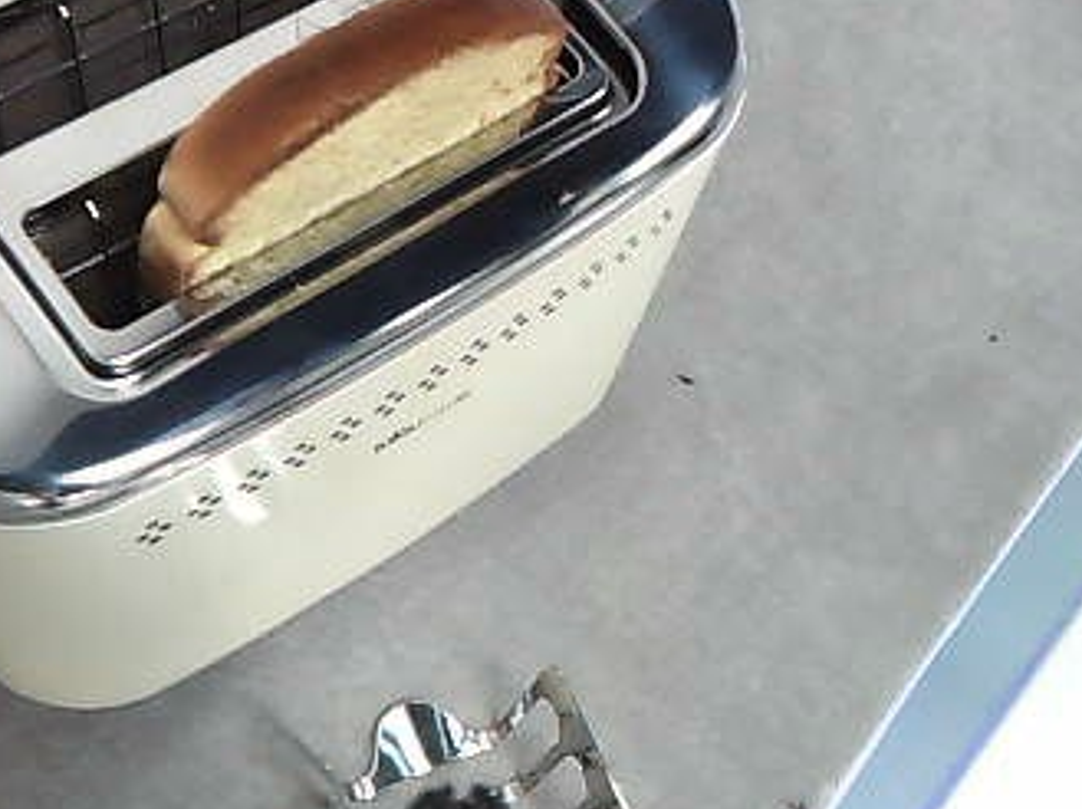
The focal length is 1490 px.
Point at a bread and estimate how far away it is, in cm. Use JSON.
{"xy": [419, 87], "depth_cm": 31.7}
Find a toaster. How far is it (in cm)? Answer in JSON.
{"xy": [120, 481], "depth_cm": 31.8}
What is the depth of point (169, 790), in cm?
47.0
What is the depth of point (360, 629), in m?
0.499
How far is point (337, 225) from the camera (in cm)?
34.0
